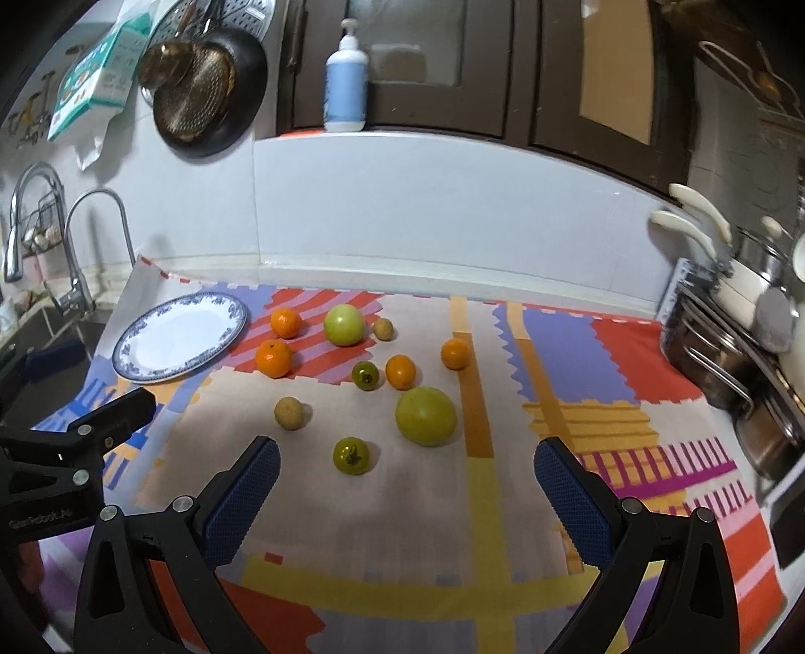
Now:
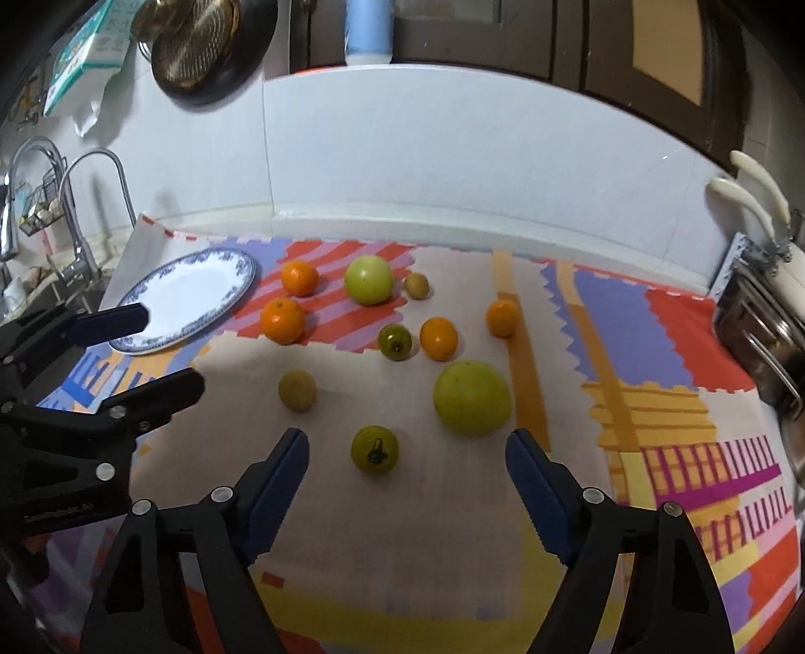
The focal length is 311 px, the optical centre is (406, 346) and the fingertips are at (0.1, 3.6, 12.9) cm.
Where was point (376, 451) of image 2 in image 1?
[352, 455]
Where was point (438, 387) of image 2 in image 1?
[398, 408]
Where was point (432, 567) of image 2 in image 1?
[399, 545]
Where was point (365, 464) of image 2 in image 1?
[344, 466]
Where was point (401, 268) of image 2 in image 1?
[371, 314]
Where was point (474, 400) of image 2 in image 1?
[426, 417]
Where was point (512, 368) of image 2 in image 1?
[462, 394]
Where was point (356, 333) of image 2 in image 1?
[335, 369]
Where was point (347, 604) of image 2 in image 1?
[334, 574]
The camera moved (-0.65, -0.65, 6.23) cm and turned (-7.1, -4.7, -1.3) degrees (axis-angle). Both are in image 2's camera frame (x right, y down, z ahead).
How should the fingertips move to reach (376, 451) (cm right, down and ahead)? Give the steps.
Same point in image 1: (352, 455)
Lens distortion: too large to triangulate
Estimated depth ≈ 16.6 cm
Right of the camera ≈ -1.7 cm
Down from the camera ≈ 5.8 cm
Offset = (right, down, depth) − fingertips = (-1.7, 5.8, 16.6) − (0.1, 3.6, 12.9) = (-1.8, 2.2, 3.7) cm
Would closing now pinch that exact spot? no
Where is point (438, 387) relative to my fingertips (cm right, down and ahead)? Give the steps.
Same point in image 1: (398, 408)
Lens distortion: small
With the camera's turn undone = (398, 408) rotated by (7.1, 4.7, 1.3) degrees = (423, 369)
Parallax in y = 369 − 387 = -18 px
Pixels from centre = 369 − 346 = 23 px
Depth = (focal length × move down − pixels from centre × move ahead) ÷ parallax = (311 × (-0.65) − 23 × 6.23) ÷ (-18) = (-202.15 − 143.29) ÷ (-18) = -345.44 ÷ (-18) = 19.2 cm
Right of the camera = (x − centre x) × depth ÷ focal length = (438 − 406) × 19.2 ÷ 311 = 2.0 cm
Down from the camera = (y − centre y) × depth ÷ focal length = (387 − 346) × 19.2 ÷ 311 = 2.5 cm
Offset = (right, down, depth) − fingertips = (2.0, 2.5, 19.2) − (0.1, 3.6, 12.9) = (1.9, -1.1, 6.3) cm
Would closing now pinch that exact spot? no
